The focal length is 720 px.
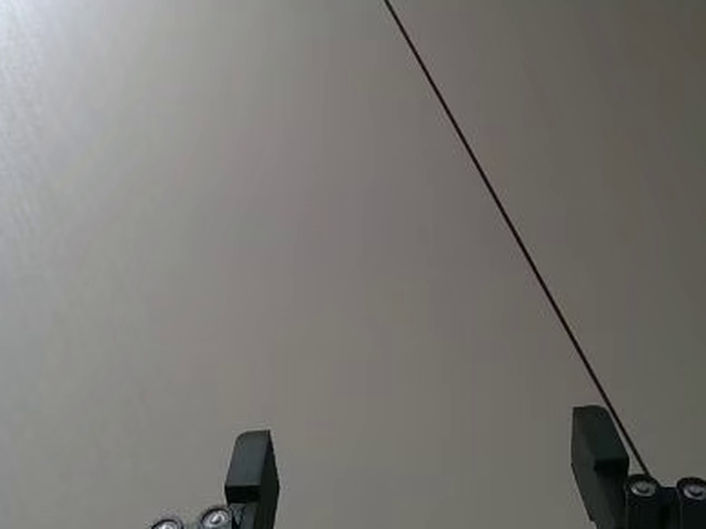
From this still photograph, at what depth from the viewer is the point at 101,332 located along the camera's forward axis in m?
0.424

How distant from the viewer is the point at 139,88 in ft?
1.573

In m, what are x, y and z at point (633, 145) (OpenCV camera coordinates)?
(0.247, -0.104, 0.611)

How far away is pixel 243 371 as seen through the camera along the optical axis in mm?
442

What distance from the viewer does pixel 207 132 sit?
485mm

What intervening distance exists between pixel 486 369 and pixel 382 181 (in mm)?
150

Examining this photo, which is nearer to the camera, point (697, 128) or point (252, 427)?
point (252, 427)

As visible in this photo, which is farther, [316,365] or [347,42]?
[347,42]

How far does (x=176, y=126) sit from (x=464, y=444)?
0.281m

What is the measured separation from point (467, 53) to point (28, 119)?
0.335 meters

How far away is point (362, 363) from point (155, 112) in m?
0.214

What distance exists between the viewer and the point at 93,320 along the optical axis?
42.6cm

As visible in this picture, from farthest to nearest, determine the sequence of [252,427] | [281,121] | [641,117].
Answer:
1. [641,117]
2. [281,121]
3. [252,427]

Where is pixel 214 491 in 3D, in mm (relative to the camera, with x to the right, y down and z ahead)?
(-76, 125, 415)

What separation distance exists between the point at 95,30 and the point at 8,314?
19.9 cm

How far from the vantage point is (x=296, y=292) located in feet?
1.537

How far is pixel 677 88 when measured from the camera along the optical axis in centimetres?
65.7

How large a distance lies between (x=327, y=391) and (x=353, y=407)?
1.9 cm

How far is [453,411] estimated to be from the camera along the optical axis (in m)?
0.476

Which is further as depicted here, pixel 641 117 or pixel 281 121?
pixel 641 117

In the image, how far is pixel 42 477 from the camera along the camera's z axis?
39.2 centimetres

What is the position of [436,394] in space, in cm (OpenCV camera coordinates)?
(5.5, 8.5, 47.6)

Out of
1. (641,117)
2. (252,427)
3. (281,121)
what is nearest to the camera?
(252,427)
